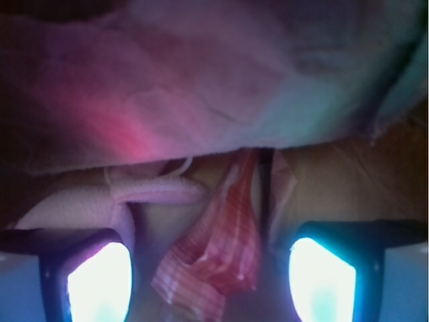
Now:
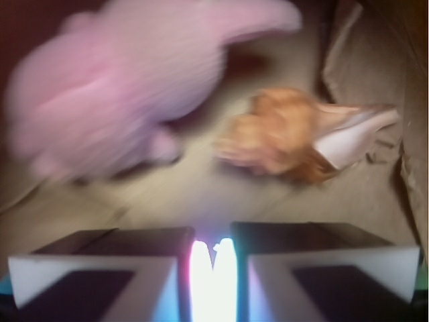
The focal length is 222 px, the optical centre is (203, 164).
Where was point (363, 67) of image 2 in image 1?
[311, 208]
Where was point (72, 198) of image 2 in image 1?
out of view
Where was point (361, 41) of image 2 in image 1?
[304, 177]
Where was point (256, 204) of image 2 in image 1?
out of view
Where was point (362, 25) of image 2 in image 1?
[303, 156]
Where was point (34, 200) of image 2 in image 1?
out of view
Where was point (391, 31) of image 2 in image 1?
[337, 154]
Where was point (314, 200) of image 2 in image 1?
out of view
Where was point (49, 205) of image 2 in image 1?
out of view
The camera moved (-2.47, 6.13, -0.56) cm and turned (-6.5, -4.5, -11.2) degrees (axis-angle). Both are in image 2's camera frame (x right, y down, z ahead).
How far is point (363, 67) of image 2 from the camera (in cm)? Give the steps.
Match in image 1: (311, 208)
Lens distortion: too large to triangulate
Depth ≈ 9.4 cm
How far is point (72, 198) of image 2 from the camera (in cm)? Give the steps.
Match in image 1: out of view, so can't triangulate
Depth ≈ 8.8 cm
